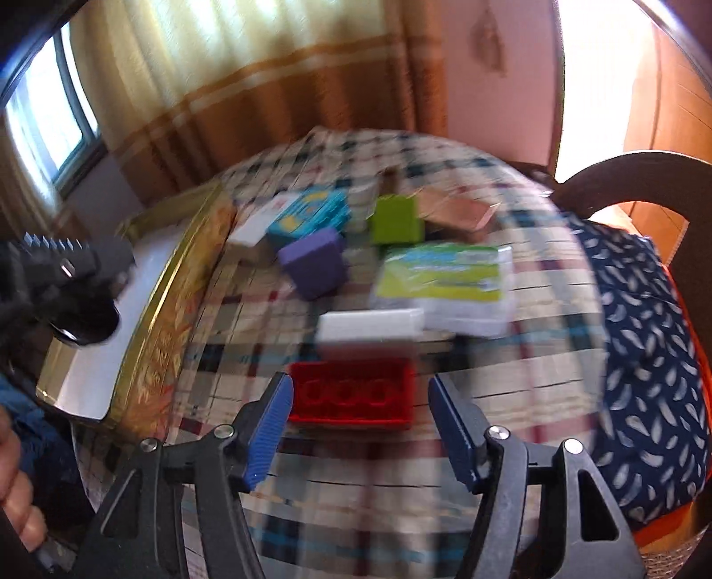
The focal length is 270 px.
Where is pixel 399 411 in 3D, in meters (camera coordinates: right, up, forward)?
(0.018, -0.046, 0.113)

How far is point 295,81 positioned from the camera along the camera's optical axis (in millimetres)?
481

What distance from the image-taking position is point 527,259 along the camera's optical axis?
16.2 centimetres

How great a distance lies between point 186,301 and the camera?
191 mm

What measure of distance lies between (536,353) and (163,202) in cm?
42.7

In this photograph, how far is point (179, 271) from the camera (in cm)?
18.2

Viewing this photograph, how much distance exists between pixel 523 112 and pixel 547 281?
86.9 cm

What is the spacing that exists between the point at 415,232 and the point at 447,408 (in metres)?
0.115

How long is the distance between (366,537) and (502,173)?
1.034ft

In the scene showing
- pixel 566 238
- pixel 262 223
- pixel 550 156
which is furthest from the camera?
pixel 550 156

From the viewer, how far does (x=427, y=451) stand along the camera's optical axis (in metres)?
0.111

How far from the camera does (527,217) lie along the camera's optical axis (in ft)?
0.611

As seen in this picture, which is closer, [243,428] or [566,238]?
[243,428]

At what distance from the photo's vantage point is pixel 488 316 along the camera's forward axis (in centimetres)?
12.4

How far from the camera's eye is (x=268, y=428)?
3.13 inches

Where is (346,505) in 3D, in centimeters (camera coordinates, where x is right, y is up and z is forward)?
(-0.6, -9.1, 10.1)

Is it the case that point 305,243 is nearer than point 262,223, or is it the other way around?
point 305,243

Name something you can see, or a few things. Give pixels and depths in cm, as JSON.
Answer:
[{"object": "red building brick", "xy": [351, 396], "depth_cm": 12.2}]
